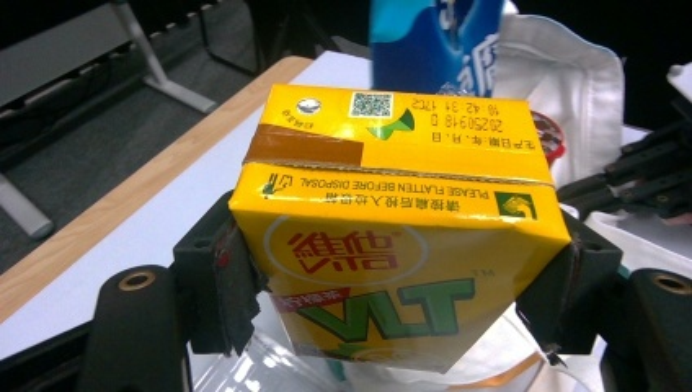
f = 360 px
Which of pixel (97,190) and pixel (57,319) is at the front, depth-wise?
pixel (57,319)

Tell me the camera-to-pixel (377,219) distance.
0.064 m

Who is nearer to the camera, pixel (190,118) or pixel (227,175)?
pixel (227,175)

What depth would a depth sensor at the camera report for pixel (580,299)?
0.068 m

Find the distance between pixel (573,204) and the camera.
0.298 m

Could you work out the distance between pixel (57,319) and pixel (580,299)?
0.387 m

